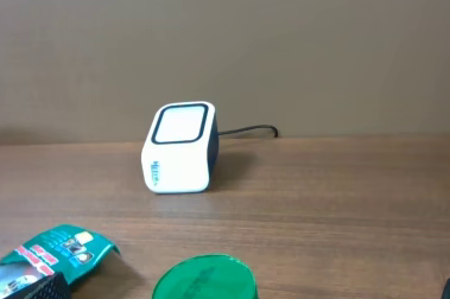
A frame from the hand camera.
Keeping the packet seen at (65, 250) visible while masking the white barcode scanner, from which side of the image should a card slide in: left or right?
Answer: right
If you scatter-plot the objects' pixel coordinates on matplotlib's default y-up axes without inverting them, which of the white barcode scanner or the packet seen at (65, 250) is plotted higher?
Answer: the packet
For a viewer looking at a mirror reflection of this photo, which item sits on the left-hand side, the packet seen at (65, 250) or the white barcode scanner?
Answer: the white barcode scanner
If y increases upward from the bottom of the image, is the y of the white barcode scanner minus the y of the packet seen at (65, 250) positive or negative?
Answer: positive
